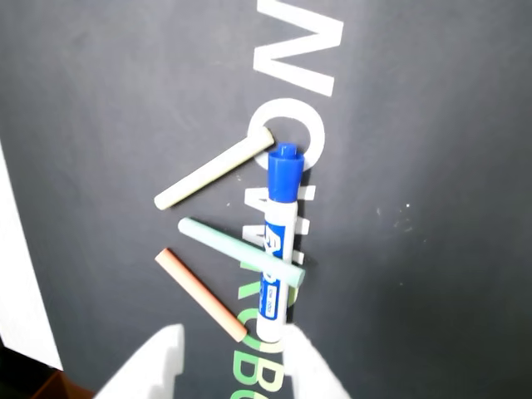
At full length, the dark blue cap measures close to 3 centimeters.
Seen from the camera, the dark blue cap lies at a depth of 13 centimeters.
